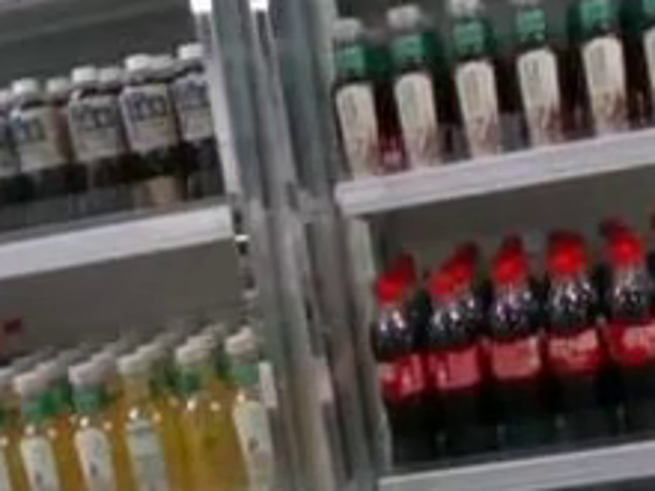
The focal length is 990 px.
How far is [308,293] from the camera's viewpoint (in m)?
1.110

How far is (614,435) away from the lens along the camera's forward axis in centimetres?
114.1

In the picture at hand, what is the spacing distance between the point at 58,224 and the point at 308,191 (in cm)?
35.8

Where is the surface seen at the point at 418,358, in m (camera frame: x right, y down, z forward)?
(0.111, 0.137, 1.173)

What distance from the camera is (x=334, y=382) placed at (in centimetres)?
117.2

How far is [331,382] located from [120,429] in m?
0.296

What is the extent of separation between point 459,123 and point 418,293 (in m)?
0.212

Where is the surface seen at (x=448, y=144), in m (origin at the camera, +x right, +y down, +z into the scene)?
(0.150, -0.121, 1.215)

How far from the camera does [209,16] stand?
1.097 meters

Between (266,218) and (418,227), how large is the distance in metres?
0.430

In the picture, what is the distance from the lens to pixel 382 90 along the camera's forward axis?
1.224 m

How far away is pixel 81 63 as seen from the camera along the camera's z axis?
1.588 meters

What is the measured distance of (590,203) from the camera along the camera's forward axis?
143.3cm

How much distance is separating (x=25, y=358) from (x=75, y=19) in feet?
1.612

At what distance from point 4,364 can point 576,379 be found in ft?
2.676

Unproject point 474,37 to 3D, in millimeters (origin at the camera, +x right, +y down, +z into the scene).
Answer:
(177, -244, 1191)

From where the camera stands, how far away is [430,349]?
3.850ft

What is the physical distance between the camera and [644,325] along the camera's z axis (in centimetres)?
111.6
